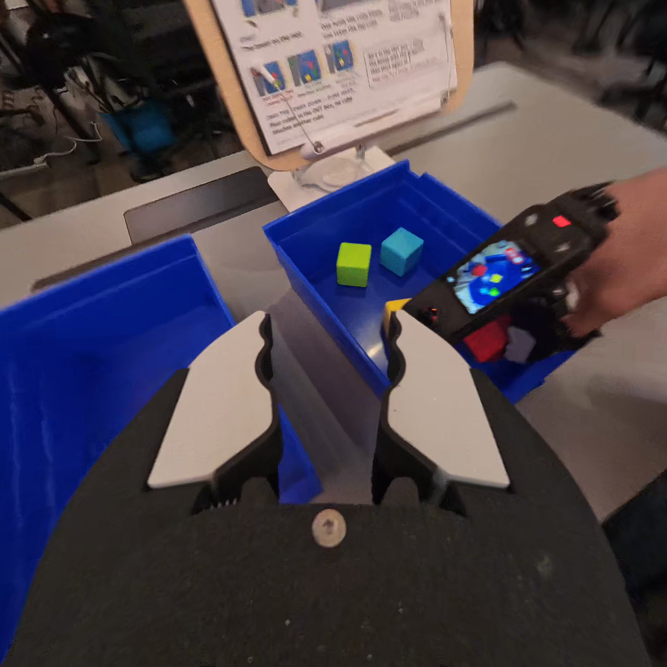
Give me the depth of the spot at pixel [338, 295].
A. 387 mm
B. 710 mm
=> A. 387 mm
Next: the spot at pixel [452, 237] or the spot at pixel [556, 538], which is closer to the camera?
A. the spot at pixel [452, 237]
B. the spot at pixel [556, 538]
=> B. the spot at pixel [556, 538]
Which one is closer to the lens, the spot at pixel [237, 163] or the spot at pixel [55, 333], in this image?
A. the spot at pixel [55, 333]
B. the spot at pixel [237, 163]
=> A. the spot at pixel [55, 333]
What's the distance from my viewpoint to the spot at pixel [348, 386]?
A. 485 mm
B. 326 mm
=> B. 326 mm
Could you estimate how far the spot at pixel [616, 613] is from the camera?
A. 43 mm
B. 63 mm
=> A. 43 mm
